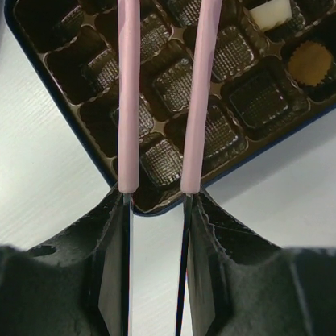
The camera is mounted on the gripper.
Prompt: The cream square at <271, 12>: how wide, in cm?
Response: 1.7 cm.

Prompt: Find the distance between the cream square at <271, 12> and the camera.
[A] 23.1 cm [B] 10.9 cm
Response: A

